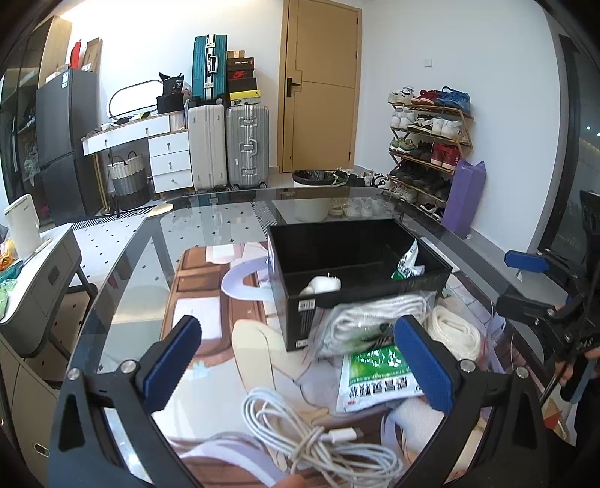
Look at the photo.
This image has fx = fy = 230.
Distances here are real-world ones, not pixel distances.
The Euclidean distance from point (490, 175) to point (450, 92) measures 629 mm.
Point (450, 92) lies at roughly 1031 mm from the camera.
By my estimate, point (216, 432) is 129 mm from the camera.
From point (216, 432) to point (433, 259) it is 271 mm.
